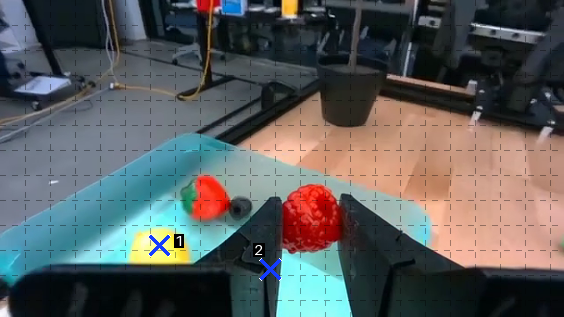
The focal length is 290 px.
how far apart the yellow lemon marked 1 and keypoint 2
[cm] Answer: 17.8 cm.
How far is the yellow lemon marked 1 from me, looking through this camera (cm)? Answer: 21.8 cm.
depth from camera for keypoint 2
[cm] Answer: 7.0 cm.
